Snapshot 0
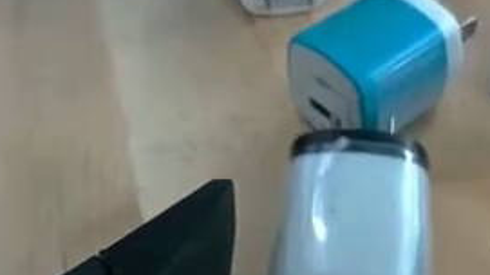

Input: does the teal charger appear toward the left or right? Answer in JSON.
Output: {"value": "right"}
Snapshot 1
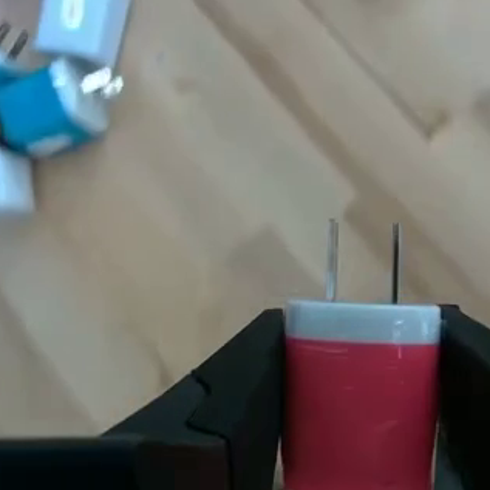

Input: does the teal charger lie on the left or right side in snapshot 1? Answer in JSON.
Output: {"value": "left"}
